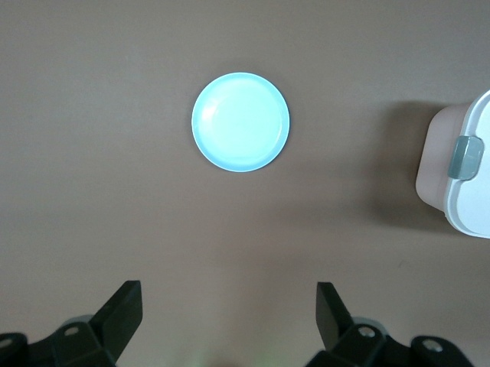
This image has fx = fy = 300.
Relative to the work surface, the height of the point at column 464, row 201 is 0.158 m.
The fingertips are 0.448 m off the work surface.
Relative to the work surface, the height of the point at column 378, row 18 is 0.000 m.
